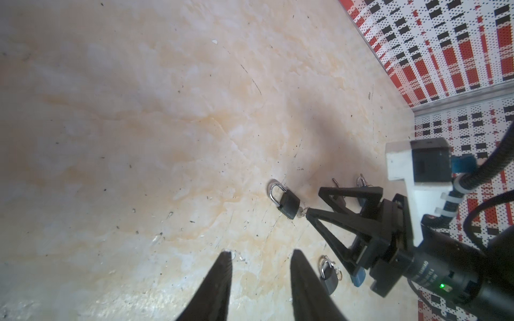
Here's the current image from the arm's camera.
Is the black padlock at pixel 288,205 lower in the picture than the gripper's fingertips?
No.
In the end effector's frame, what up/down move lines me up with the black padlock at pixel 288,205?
It's 8.6 cm down in the gripper's frame.
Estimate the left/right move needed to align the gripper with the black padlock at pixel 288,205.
Maybe 4.2 cm right.
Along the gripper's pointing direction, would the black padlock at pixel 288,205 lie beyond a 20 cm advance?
No.
